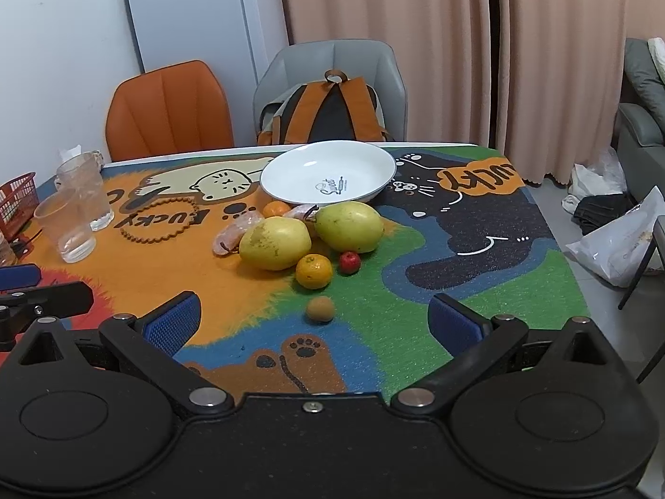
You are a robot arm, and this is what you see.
Question: For the log: distance between the red basket at x=13, y=205 and the small red fruit at x=349, y=262?
A: 801 millimeters
B: 502 millimeters
Answer: A

Question: How far is the yellow pomelo at x=273, y=243 away from the small brown fruit at x=320, y=309?
A: 30 millimeters
B: 52 millimeters
C: 17 millimeters
D: 91 millimeters
Answer: D

Question: what's the real distance the backpack at x=326, y=110 to the empty white bowl at x=329, y=178
A: 275 millimeters
B: 418 millimeters
Answer: B

Question: What distance is the small red fruit at x=349, y=262 from the camera at?
A: 386 millimeters
B: 2771 millimeters
C: 1436 millimeters
D: 745 millimeters
Answer: A

Question: Which is the more distant of the small brown fruit at x=320, y=309 and the empty white bowl?
A: the small brown fruit
B: the empty white bowl
Answer: B

